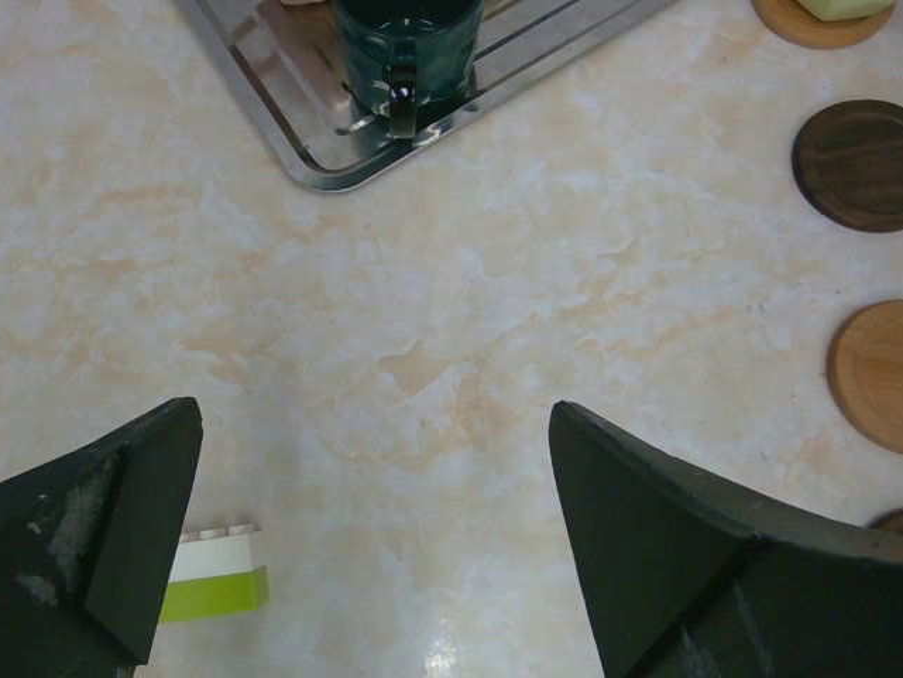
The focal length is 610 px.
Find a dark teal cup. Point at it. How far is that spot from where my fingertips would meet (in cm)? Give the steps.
Where the fingertips would meet: at (369, 418), depth: about 14.9 cm
Dark teal cup: at (407, 36), depth: about 32.5 cm
Ahead = object depth - fingertip depth = 32.5 - 14.9 = 17.6 cm
Right of the fingertips: about 2.0 cm
Down from the fingertips: about -18.1 cm
Distance = sqrt(ahead^2 + right^2 + down^2) = sqrt(17.6^2 + 2.0^2 + (-18.1)^2) = 25.3 cm
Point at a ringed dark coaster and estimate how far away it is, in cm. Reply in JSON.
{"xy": [872, 168], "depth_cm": 37.3}
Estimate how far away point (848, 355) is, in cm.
34.6
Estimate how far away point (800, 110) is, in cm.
39.2
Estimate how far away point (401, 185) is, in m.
0.398
